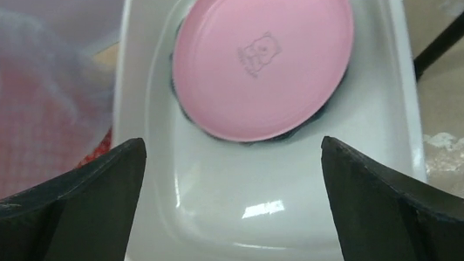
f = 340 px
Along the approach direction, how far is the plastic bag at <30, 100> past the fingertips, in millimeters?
around 82 millimeters

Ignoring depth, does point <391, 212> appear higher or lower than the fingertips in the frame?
lower

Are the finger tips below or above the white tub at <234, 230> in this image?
above

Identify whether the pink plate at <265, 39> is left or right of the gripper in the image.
right

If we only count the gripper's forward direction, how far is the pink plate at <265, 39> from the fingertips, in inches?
around 8 inches

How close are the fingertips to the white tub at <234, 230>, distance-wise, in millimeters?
around 234 millimeters

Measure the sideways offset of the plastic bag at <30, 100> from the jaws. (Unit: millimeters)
left by 150 millimeters

